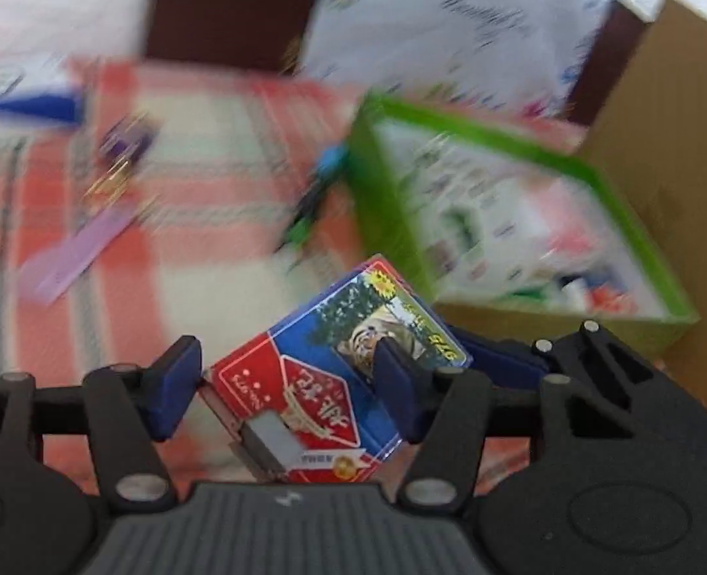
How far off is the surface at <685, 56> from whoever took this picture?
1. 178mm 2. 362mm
2. 362mm

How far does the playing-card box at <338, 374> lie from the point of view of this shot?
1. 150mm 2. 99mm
1. 150mm

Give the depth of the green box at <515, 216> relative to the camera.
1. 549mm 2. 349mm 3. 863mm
2. 349mm

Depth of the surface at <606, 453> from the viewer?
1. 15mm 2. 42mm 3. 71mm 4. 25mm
3. 71mm

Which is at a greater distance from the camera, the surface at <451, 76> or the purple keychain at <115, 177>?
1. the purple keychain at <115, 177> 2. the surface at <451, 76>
2. the surface at <451, 76>

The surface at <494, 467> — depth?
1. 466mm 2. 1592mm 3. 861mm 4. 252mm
4. 252mm

